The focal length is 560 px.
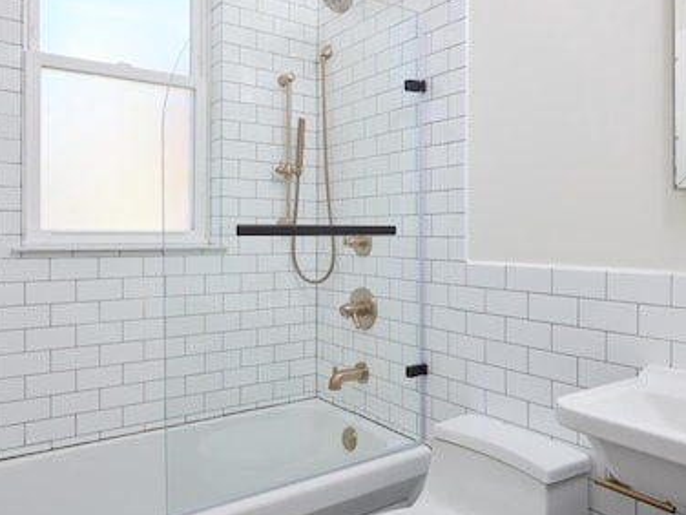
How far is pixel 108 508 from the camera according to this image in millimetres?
2164

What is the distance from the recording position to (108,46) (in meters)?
2.35

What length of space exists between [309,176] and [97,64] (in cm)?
100

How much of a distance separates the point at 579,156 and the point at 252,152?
109 cm

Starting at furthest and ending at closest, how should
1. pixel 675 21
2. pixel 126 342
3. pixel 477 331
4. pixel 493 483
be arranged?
pixel 126 342 > pixel 477 331 > pixel 493 483 > pixel 675 21

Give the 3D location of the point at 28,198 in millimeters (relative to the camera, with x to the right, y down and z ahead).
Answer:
(-1178, -225, 2109)

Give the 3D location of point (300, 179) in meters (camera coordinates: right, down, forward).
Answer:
(-0.16, -0.30, 2.13)

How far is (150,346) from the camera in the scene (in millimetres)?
2366

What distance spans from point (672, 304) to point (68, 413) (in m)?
2.10

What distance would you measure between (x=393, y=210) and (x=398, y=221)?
0.05 meters

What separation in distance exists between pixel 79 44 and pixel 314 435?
1.82 meters

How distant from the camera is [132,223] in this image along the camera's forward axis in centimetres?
243

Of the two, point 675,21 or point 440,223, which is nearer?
point 675,21

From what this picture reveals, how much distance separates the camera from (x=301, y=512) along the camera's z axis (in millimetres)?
1739

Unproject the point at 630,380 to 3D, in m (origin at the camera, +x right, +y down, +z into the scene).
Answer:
(0.73, 0.31, 1.45)

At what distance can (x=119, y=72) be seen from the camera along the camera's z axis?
2336 mm

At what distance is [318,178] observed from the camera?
2155 mm

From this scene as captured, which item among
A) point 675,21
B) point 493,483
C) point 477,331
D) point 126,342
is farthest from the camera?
point 126,342

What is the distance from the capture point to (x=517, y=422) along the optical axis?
6.02 ft

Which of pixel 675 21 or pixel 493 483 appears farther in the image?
pixel 493 483

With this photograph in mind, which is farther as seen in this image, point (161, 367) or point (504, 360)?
point (161, 367)

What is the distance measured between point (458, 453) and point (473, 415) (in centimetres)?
22

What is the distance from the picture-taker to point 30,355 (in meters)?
2.12
